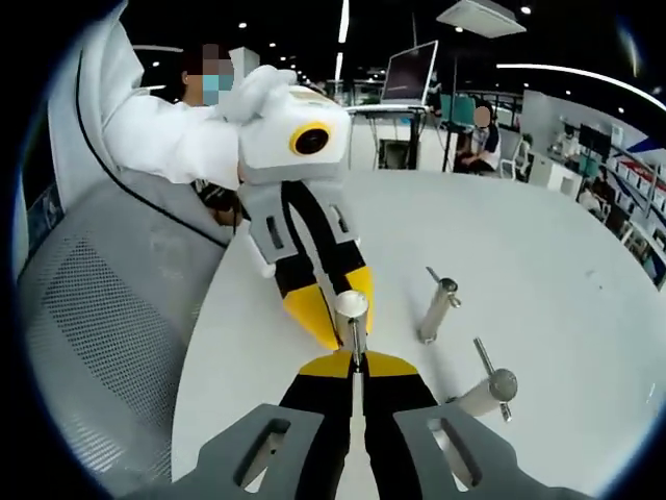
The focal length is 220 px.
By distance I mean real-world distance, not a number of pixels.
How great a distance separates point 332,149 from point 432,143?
80.43 inches

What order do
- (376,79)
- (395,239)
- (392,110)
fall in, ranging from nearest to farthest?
(395,239) → (392,110) → (376,79)

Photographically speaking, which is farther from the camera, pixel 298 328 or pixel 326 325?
pixel 298 328

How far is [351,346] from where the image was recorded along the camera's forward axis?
12.5 centimetres

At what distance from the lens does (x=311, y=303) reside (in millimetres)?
133

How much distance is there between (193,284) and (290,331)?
0.149m

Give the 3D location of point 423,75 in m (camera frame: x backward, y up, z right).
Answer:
(-0.472, 0.539, 0.230)

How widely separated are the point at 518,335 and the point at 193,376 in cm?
29.6

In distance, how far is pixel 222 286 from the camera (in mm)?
215

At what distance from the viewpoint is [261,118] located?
0.367 ft

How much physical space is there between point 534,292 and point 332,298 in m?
0.243

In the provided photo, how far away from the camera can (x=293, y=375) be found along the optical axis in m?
0.144

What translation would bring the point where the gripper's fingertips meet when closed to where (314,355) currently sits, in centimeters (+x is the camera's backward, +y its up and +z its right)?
(-3.1, -1.5, -2.8)

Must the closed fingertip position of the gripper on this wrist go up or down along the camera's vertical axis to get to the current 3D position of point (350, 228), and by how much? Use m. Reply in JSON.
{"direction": "up", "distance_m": 0.082}

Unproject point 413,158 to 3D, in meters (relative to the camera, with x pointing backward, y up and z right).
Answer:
(-0.799, 0.385, 0.270)

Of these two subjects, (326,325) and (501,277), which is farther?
(501,277)

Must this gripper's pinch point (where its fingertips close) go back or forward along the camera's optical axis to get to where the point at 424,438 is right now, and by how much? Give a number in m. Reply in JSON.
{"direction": "back", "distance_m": 0.083}

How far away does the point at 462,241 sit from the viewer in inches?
10.99

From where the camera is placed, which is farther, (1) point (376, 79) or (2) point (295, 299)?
(1) point (376, 79)

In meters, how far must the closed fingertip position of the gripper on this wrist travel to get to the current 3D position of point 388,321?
0.067

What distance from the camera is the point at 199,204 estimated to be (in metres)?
0.257

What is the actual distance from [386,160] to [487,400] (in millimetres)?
2649

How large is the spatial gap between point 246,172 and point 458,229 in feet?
0.958

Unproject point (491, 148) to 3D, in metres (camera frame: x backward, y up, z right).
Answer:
(-1.710, 1.089, 1.483)

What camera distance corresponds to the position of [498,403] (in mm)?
68

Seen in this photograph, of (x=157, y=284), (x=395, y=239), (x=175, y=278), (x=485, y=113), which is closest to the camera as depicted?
(x=157, y=284)

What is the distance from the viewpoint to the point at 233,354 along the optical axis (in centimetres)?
15.4
